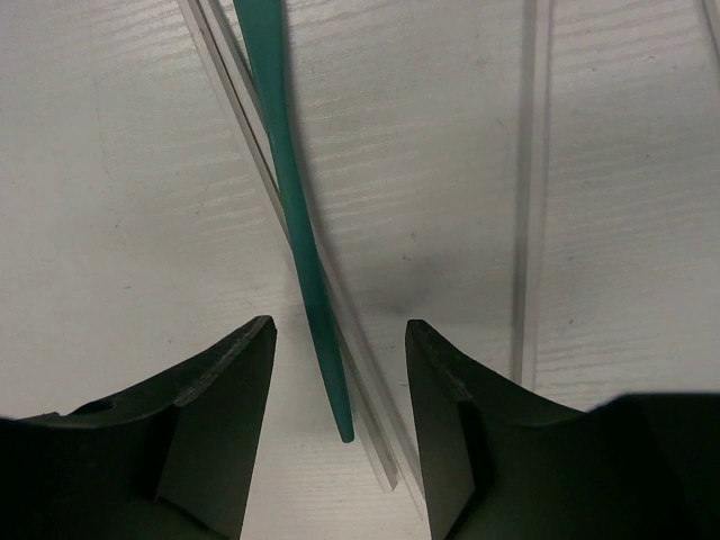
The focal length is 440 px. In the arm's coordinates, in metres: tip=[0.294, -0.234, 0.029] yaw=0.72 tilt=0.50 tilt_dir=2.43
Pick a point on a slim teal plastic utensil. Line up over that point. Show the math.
Slim teal plastic utensil: pixel (268, 47)
Going straight down, the gripper lands at: (342, 313)
Offset right in the picture ≈ -0.021 m
Offset up in the picture ≈ 0.086 m
Picture right, in the arm's axes = (cos(yaw), sin(yaw)) = (cos(0.72), sin(0.72)) = (0.752, 0.659)
Picture up, in the arm's axes = (-sin(yaw), cos(yaw)) = (-0.659, 0.752)
Move = offset right × picture right + offset up × picture up = -0.021 × (0.752, 0.659) + 0.086 × (-0.659, 0.752) = (-0.072, 0.051) m
Goal = tip + move = (0.294, -0.234) + (-0.072, 0.051) = (0.222, -0.183) m
Distance to move = √((-0.072)² + 0.051²) = 0.088 m
Lined up already (within 0.02 m)? 0.088 ≥ 0.02, so no
